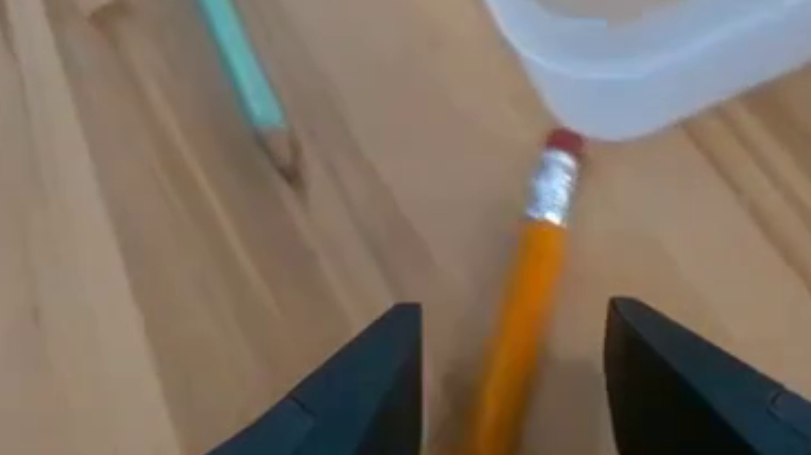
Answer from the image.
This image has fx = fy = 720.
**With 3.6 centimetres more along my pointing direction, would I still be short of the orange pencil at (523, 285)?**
no

